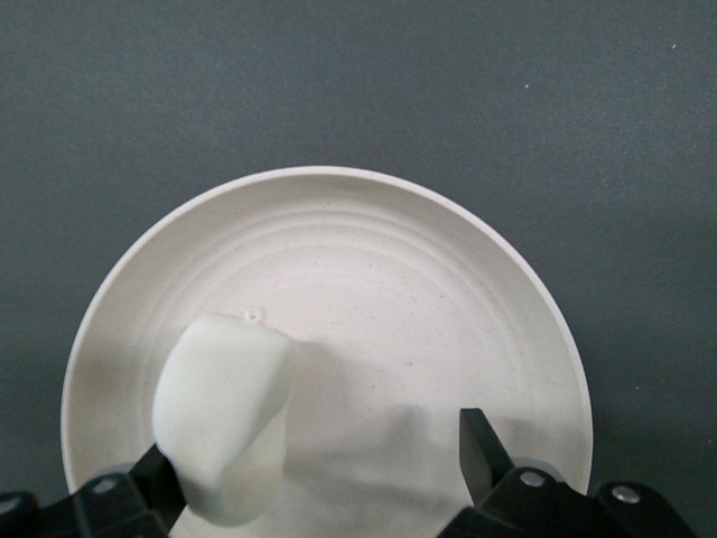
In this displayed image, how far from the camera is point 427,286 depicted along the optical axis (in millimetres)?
174

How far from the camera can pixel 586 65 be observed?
0.174 meters

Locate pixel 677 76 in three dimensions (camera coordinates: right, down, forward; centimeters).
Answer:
(12.6, -7.9, 17.2)

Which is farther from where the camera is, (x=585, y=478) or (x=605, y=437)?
(x=605, y=437)

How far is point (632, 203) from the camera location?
6.92 inches

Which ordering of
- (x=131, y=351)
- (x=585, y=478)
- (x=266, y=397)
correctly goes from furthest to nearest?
(x=131, y=351) > (x=585, y=478) > (x=266, y=397)

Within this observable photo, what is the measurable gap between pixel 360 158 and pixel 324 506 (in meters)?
0.149

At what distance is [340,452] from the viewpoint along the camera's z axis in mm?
184

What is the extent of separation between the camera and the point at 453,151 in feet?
0.588

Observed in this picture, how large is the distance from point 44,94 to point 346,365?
178mm

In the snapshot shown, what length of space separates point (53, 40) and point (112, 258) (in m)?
0.098

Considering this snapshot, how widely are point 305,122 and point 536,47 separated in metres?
0.099

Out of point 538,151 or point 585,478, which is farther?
point 538,151

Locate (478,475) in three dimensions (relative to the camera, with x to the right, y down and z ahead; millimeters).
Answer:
(34, 59, 125)

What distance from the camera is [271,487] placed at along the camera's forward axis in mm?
143

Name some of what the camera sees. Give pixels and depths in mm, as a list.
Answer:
- plate (393, 281): 177 mm
- bun (223, 425): 122 mm

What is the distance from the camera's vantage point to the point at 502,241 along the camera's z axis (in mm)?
149

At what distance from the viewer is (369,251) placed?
17.5cm
